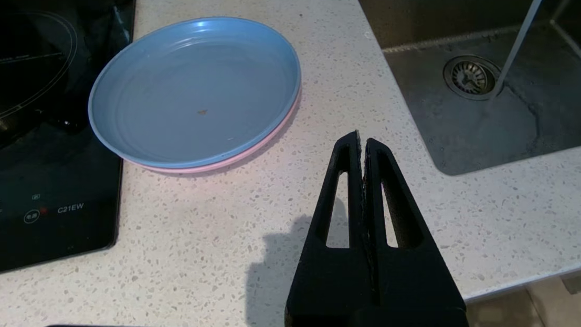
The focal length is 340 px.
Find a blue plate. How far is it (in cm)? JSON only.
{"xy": [195, 91], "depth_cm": 33.8}
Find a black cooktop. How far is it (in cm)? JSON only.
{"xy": [60, 29], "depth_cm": 39.8}
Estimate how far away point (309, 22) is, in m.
0.417
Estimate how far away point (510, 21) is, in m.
0.693
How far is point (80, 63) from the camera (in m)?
0.369
